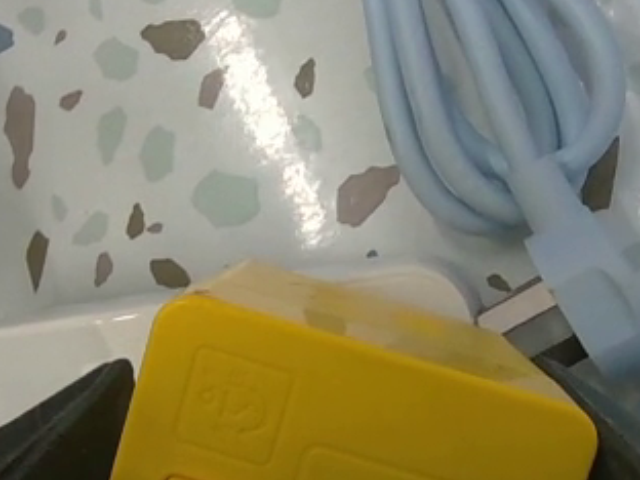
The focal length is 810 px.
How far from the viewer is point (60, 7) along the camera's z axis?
25.0 centimetres

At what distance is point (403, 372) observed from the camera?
0.096m

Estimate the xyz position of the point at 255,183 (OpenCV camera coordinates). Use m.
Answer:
(-0.018, -0.015, 0.224)

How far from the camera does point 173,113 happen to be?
0.769 feet

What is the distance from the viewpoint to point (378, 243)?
211 mm

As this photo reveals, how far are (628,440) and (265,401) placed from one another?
1.81 inches

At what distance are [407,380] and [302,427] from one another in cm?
1.4

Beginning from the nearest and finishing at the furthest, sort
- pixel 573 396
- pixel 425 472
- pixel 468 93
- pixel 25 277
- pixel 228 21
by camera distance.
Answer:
pixel 425 472 → pixel 573 396 → pixel 468 93 → pixel 228 21 → pixel 25 277

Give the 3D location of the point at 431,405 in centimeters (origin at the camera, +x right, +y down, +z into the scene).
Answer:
(1.3, 2.0, 9.6)

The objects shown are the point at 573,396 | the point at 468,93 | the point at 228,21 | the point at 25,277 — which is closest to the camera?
the point at 573,396

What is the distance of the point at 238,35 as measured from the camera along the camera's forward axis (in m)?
0.228

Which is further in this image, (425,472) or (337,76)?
(337,76)

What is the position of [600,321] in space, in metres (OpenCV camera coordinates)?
(0.056, 0.016, 0.158)

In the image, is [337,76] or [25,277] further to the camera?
[25,277]

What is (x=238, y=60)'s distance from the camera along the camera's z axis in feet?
0.747

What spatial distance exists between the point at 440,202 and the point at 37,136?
0.134 m

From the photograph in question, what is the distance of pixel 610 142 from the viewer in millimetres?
175

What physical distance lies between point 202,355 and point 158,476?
0.052ft

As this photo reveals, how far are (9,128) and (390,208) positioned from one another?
0.127 metres

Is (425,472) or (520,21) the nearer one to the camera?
(425,472)

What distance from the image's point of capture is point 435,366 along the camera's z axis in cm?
9.7

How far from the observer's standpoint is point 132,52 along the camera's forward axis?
0.240 metres

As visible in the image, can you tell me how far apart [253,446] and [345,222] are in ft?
0.400
